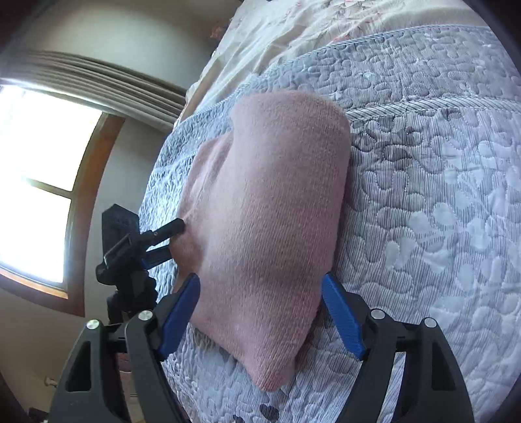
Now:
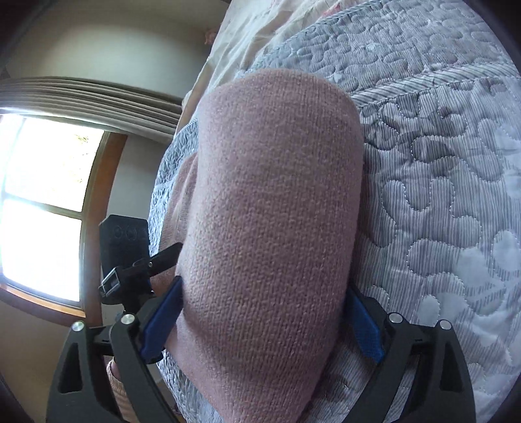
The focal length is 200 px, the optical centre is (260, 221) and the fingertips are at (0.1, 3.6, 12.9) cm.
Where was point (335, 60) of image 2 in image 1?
[338, 81]
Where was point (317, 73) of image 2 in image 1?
[323, 89]
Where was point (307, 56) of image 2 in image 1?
[316, 74]
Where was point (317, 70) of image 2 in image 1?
[323, 87]
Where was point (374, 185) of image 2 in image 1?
[356, 174]
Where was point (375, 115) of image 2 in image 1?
[361, 127]
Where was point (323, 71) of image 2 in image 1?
[327, 89]
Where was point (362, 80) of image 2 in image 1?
[356, 101]
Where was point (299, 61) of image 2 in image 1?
[309, 76]
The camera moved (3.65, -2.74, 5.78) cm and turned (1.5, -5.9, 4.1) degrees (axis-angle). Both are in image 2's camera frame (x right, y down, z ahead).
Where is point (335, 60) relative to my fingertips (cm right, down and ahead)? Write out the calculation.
Match in image 1: (338, 81)
Lens distortion: too large to triangulate
Depth by eye ≈ 14.7 cm
Right of the camera ≈ 7.9 cm
Down from the camera ≈ -16.9 cm
Offset = (right, down, depth) − fingertips = (7.9, -16.9, 14.7) − (0.1, 3.6, 12.9) = (7.8, -20.5, 1.8) cm
Between the fingers? no
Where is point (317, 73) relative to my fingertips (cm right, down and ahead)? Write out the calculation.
Match in image 1: (323, 89)
Lens distortion: noticeable, but triangulation still works here
Corrected for the turn = (323, 89) rotated by (-1.5, 5.9, -4.1) degrees = (335, 87)
Parallax in x = 335 − 317 = 18 px
Pixels from centre = 335 − 260 = 75 px
Depth = (focal length × move right − pixels from centre × move ahead) / parallax = (200 × 3.65 − 75 × 5.78) / 18 = (730 − 433.5) / 18 = 296.5 / 18 = 16.5 cm
Right of the camera ≈ 6.1 cm
Down from the camera ≈ -16.0 cm
Offset = (right, down, depth) − fingertips = (6.1, -16.0, 16.5) − (0.1, 3.6, 12.9) = (6.0, -19.6, 3.6) cm
Between the fingers? no
